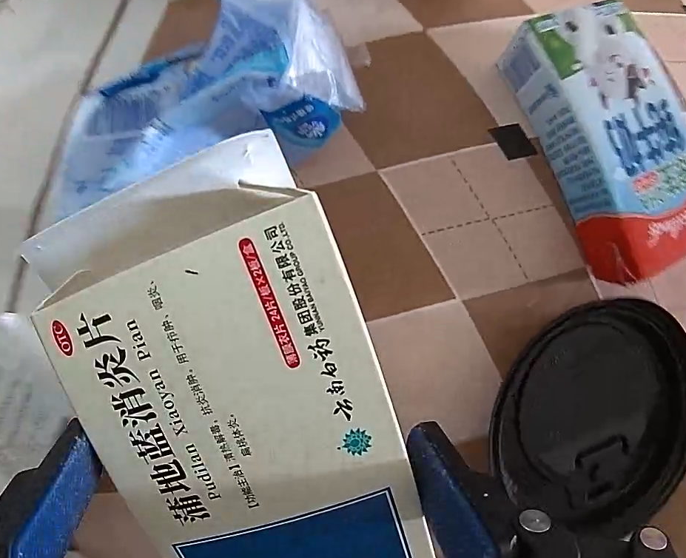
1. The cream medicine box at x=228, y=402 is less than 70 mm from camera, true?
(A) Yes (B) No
B
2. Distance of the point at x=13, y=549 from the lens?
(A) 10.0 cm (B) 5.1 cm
B
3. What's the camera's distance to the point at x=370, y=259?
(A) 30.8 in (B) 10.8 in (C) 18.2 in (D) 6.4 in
D
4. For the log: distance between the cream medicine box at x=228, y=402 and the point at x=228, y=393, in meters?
0.002 m.
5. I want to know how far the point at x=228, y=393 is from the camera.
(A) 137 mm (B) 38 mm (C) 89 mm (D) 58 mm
C
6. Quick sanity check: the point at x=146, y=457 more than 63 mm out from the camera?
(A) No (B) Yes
B
